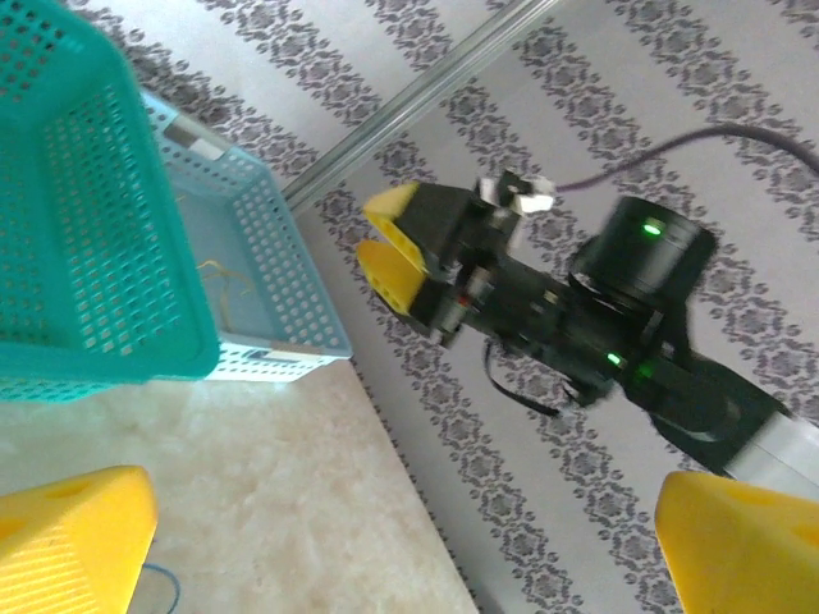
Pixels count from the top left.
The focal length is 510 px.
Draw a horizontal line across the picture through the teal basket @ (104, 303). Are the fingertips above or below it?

below

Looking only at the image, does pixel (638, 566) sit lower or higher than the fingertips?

lower

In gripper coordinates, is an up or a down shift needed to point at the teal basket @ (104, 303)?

down

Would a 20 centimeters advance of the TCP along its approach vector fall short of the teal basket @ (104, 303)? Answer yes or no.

yes

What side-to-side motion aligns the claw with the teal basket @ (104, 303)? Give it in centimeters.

21.9 centimeters left

